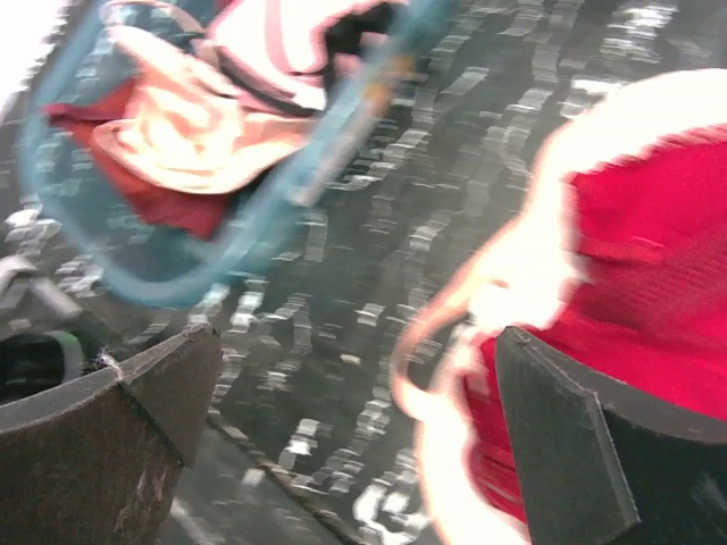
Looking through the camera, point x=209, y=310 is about 408 millimetres away.
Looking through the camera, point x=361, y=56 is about 301 millimetres away.
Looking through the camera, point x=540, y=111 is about 336 millimetres away.
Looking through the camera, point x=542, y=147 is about 331 millimetres away.
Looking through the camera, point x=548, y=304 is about 296 millimetres away.
